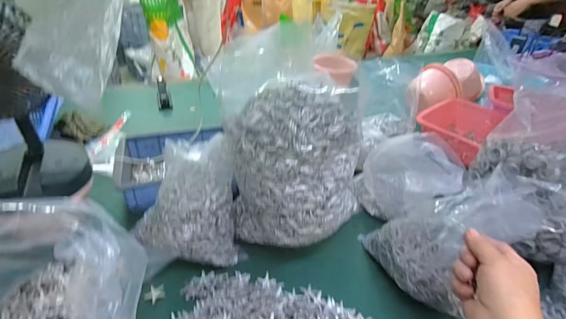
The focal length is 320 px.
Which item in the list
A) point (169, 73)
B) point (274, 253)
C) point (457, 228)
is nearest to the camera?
point (457, 228)

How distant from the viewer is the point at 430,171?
1.884ft

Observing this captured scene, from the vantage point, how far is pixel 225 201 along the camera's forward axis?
501mm

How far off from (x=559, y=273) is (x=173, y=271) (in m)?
0.583

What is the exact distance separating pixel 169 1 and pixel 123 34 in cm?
113.8

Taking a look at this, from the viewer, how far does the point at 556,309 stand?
0.457 m

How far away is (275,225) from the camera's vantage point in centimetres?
47.4

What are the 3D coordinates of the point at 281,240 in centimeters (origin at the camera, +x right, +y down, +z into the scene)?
(-0.2, 12.4, 48.5)

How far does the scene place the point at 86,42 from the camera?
27.4 cm

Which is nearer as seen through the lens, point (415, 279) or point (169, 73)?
point (415, 279)

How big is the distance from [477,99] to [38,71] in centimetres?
114.5

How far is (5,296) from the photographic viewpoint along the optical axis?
414 mm

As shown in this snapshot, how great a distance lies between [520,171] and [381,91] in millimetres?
450

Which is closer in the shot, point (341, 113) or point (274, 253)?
point (341, 113)

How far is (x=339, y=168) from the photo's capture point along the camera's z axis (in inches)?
18.00

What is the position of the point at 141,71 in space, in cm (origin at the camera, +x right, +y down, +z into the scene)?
(-100.4, -62.4, 226.3)

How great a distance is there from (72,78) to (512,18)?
212.4cm

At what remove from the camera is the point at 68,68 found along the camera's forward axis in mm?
274

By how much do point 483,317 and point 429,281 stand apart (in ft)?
0.418

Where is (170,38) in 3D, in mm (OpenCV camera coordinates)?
(-591, -637, 1680)

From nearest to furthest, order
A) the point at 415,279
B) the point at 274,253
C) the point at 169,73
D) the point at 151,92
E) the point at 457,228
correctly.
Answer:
the point at 457,228
the point at 415,279
the point at 274,253
the point at 151,92
the point at 169,73

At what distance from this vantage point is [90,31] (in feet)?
0.893

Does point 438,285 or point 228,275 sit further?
point 228,275
